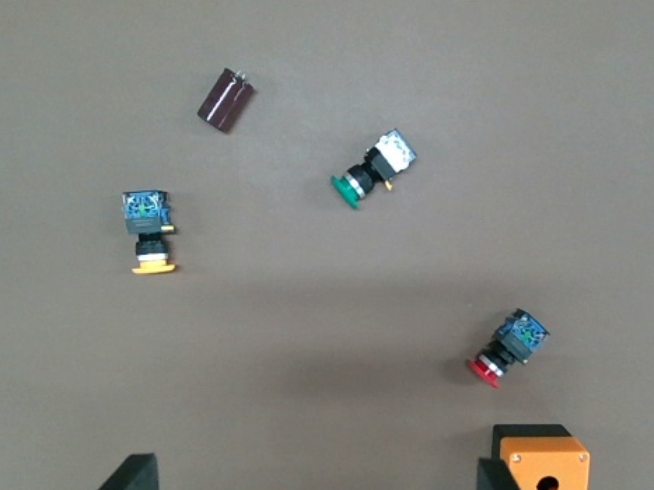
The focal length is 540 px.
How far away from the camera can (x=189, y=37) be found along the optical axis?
526 mm

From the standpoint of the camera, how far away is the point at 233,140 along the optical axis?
0.534 meters

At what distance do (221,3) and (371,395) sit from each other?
409 mm

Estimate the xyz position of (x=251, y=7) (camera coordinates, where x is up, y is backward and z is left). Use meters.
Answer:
(0.221, -0.521, 0.070)

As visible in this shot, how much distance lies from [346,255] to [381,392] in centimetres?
14.8

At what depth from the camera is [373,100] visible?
1.720 feet

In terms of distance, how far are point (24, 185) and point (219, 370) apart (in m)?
0.263

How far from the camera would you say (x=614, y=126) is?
51.7 cm

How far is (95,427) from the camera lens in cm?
56.9

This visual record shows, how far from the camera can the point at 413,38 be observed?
517 mm

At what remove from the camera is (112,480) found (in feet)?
0.435

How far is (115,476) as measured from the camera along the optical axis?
135mm

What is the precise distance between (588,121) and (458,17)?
0.161 metres

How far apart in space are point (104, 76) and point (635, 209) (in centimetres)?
53.3

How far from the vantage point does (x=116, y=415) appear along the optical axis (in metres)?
0.567

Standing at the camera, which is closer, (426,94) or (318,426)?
(426,94)

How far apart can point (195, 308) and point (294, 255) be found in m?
0.115

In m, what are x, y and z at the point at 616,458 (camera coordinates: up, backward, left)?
(-0.229, -0.550, -0.311)

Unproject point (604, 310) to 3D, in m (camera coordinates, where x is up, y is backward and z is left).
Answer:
(-0.067, -0.535, -0.284)

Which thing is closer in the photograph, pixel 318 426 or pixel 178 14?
pixel 178 14
